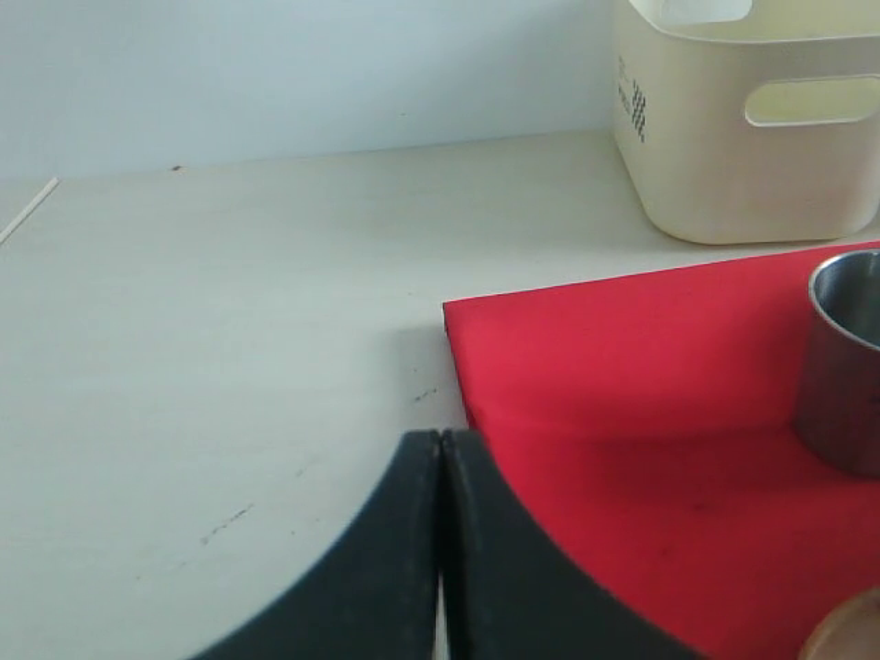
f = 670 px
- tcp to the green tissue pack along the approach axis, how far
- This image doesn't seem to have a green tissue pack in it.
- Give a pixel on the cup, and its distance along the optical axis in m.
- (x=842, y=359), 0.275 m
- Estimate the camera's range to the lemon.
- I can't find the lemon in this picture.
